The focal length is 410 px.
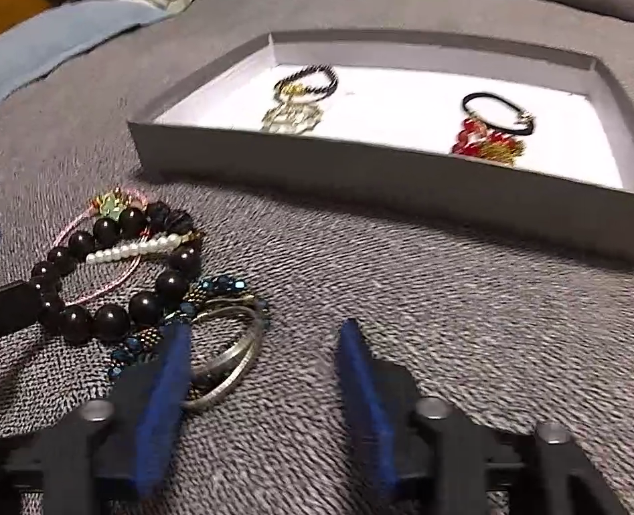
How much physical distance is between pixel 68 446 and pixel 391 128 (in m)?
0.24

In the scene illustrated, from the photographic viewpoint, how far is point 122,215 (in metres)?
0.19

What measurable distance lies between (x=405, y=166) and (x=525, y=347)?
0.09m

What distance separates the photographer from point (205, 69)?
0.29 metres

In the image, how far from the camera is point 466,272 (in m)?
0.15

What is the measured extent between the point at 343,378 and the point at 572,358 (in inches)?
3.18

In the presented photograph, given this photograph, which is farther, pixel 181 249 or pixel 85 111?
pixel 85 111

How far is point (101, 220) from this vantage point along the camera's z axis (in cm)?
18.8

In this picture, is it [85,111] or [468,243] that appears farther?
[85,111]

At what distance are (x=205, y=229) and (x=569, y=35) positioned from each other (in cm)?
54.5

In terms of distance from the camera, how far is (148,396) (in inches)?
3.27

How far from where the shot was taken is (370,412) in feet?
0.28

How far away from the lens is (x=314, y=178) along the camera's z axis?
189 mm

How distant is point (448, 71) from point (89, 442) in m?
0.34

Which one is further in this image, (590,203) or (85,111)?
(85,111)

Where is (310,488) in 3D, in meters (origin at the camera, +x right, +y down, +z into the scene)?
(0.000, 0.065, 0.103)

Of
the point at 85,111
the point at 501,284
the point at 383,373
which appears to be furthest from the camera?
the point at 85,111

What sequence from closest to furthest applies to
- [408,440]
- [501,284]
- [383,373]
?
[408,440] → [383,373] → [501,284]

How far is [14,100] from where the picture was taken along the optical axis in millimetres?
436

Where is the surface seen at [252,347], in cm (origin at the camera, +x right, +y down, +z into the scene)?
(-2.1, 3.1, 13.7)

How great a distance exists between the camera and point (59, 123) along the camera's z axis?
1.089 ft

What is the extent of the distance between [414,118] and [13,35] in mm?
775

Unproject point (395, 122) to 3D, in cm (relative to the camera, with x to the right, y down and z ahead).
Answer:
(5.2, -8.5, 25.1)
